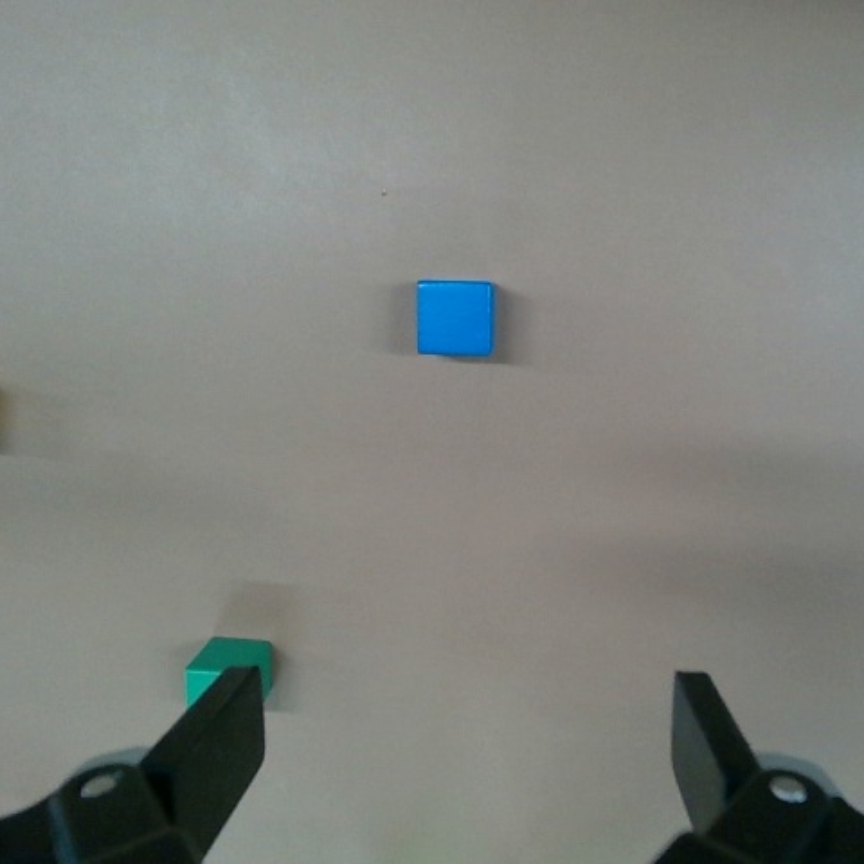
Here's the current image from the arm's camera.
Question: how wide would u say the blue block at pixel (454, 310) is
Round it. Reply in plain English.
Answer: It measures about 5 cm.

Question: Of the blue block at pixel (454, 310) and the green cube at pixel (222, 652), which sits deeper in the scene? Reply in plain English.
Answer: The green cube is farther.

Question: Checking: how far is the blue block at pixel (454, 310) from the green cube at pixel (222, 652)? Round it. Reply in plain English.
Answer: I'd say 34 cm.

